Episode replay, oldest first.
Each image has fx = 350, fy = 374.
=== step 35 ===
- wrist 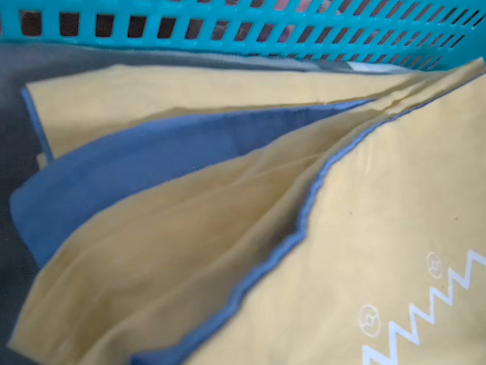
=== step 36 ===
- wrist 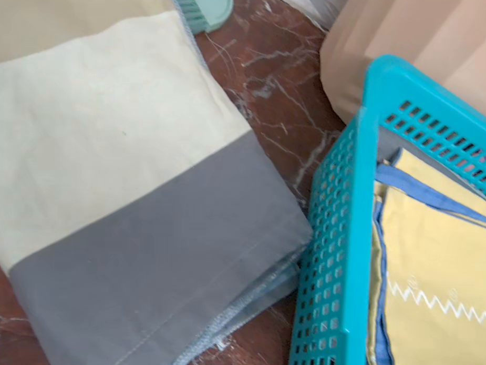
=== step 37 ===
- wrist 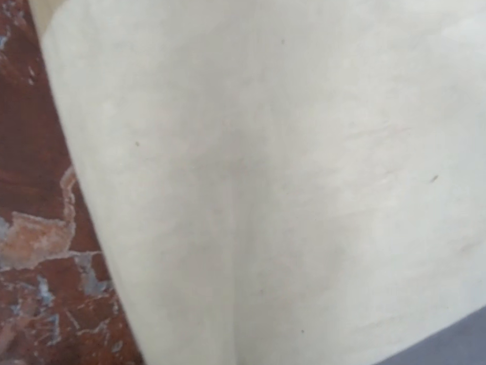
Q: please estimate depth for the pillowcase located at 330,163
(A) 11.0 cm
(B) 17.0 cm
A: A
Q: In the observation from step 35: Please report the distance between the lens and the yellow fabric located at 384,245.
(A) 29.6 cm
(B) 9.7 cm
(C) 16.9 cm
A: C
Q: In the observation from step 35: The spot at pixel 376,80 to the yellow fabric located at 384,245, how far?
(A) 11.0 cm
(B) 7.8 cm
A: B
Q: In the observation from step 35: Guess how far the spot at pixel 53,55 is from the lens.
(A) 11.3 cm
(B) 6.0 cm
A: A
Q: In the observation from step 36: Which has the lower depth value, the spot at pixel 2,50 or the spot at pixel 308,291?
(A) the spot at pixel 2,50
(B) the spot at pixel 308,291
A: A
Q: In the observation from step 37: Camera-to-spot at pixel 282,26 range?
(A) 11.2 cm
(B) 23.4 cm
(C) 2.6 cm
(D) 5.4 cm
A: A
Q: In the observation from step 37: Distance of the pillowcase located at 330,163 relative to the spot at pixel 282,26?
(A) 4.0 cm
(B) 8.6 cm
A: A
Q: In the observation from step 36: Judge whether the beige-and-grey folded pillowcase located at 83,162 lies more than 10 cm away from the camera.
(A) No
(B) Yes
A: B
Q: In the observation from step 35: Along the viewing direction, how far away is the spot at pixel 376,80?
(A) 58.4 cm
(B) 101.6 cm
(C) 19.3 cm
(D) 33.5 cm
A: C
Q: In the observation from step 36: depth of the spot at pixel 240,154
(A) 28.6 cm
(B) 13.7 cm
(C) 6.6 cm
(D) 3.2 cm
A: A
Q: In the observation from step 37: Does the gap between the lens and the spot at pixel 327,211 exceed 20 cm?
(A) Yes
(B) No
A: B
